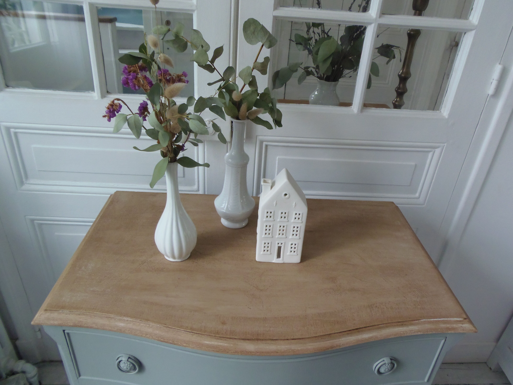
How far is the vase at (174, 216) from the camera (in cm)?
73.5
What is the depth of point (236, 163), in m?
0.795
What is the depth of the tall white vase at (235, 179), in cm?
84.6
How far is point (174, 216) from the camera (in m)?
0.691
